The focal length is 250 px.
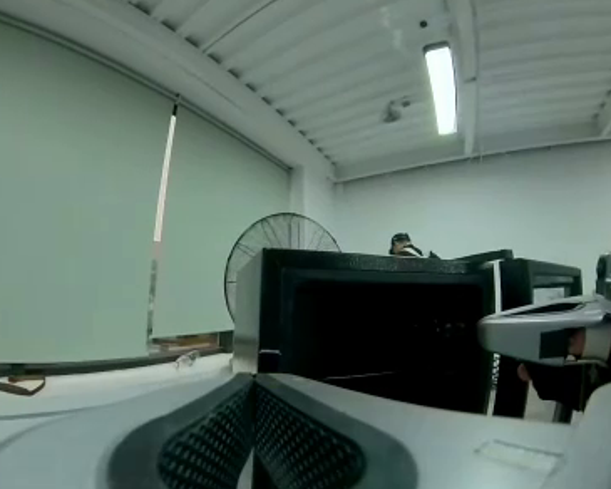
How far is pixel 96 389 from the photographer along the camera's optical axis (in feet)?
3.333

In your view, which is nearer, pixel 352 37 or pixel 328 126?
pixel 352 37

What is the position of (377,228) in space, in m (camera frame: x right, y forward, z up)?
(1.026, 3.651, 0.226)

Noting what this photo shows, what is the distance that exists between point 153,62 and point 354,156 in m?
2.805

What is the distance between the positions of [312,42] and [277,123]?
1014 mm

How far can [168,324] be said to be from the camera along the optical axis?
1630mm

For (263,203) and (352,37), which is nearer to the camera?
(352,37)

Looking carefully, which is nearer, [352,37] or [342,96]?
[352,37]

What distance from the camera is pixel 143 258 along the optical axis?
148.5 cm

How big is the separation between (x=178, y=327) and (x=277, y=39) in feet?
7.873

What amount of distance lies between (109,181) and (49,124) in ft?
1.744

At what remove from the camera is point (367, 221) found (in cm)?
371.9

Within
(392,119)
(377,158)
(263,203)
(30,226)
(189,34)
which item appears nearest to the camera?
(30,226)

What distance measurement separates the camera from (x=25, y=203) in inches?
33.00

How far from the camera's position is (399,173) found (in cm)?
370.6

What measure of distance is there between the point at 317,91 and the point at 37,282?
2.730 meters

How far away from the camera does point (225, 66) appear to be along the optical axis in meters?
1.889

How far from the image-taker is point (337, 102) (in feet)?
8.135

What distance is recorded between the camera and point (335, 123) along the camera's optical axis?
2826 mm

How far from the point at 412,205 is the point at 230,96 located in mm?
2749

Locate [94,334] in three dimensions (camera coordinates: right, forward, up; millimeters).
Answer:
(-1266, 1148, -561)

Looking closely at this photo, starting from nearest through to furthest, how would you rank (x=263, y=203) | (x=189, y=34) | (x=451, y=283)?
(x=451, y=283)
(x=189, y=34)
(x=263, y=203)

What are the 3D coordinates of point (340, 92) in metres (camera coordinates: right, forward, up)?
(0.394, 2.338, 1.482)
